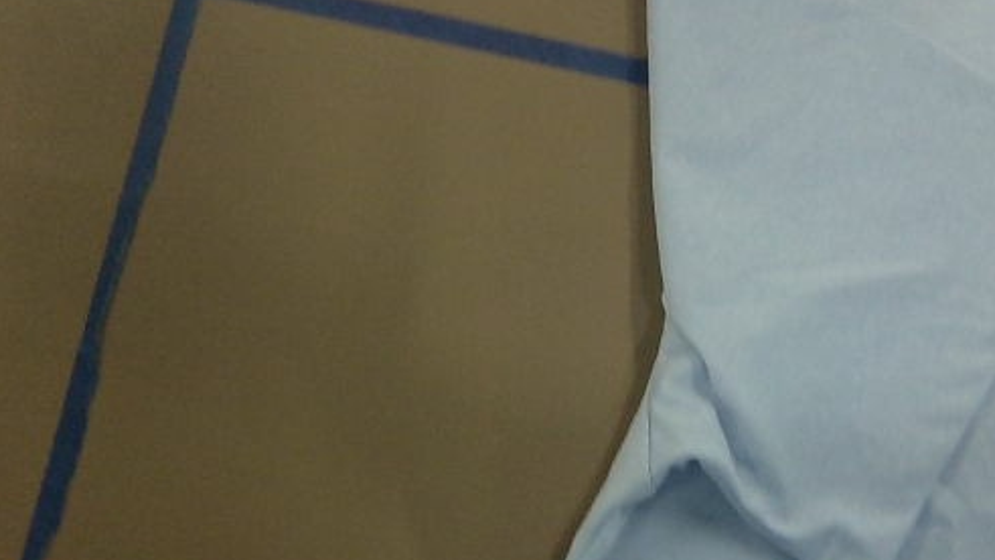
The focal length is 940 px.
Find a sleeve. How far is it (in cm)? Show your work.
Pixel: (874, 214)
Edge pixels: (650, 404), (882, 16)
Size in the image = √((882 − 650)² + (404 − 16)²) = 452 px
Physical size ≈ 16.5 cm
Depth = focal length × physical size ÷ size in the image = 940 × 16.5 ÷ 452 = 34.3 cm
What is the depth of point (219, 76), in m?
0.336
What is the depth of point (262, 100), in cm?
33.6
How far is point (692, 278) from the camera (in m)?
0.324
